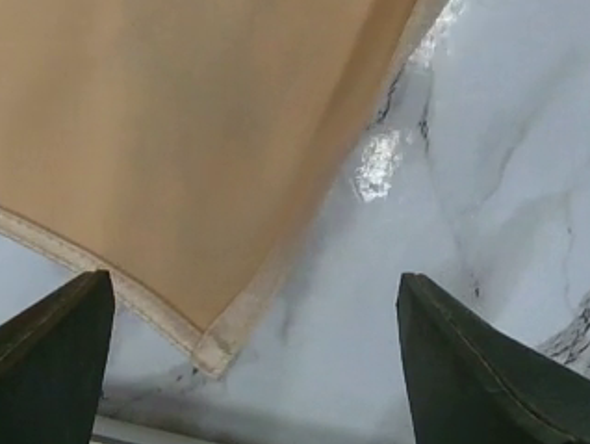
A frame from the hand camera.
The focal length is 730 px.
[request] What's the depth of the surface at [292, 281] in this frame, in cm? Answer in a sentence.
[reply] The z-distance from the camera to the surface at [292, 281] is 20.2 cm.
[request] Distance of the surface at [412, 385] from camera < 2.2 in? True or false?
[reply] False.
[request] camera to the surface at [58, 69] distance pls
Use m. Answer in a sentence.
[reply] From the viewpoint of this photo, the surface at [58, 69] is 0.170 m away.
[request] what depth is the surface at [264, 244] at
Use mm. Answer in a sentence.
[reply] The range from the camera to the surface at [264, 244] is 196 mm.
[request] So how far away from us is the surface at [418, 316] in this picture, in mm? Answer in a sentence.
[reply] The z-distance from the camera to the surface at [418, 316] is 133 mm.
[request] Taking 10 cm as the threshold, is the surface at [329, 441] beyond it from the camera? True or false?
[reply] True.
